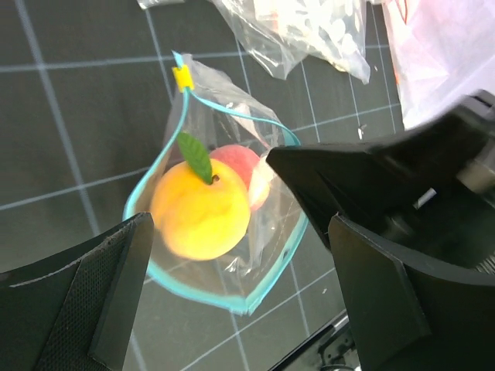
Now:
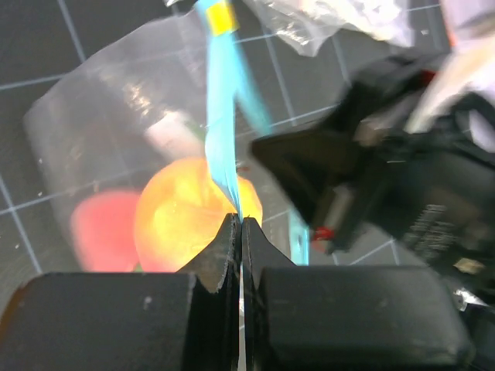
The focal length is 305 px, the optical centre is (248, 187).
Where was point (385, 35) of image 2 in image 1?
[346, 67]
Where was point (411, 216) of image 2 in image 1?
moved
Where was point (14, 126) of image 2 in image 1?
out of view
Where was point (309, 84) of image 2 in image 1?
[278, 105]
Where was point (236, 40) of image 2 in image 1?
[211, 54]
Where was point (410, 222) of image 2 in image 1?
moved
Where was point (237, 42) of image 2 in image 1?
[211, 56]
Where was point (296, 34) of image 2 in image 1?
[268, 55]
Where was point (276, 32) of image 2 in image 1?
[250, 51]
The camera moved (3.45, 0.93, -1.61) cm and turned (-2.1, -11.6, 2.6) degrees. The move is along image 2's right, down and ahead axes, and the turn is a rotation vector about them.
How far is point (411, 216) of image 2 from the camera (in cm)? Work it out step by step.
Same point in image 1: it moved, so can't triangulate
Depth ≈ 12.7 cm
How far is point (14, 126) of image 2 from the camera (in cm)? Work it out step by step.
Same point in image 1: out of view, so can't triangulate
Depth ≈ 27.8 cm
